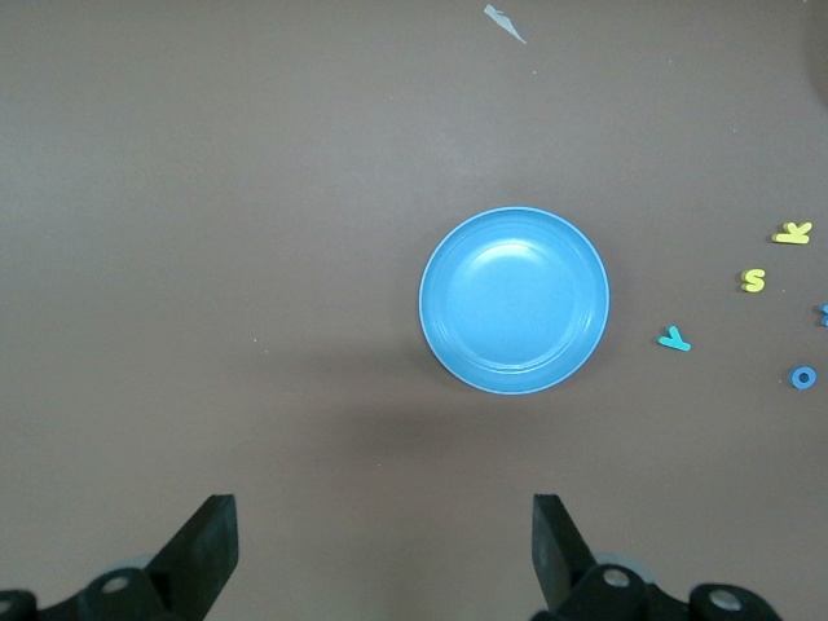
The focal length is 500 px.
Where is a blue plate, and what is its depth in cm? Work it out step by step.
Position in the image: (512, 287)
Edge pixels: (419, 300), (608, 300)
Size in the image = 608 - 419 = 189 px
Actual size ≈ 19.6 cm
Depth = focal length × actual size / size in the image = 500 × 19.6 / 189 = 51.9 cm
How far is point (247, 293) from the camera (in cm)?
55.8
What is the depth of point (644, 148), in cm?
51.8
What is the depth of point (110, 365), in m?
0.579
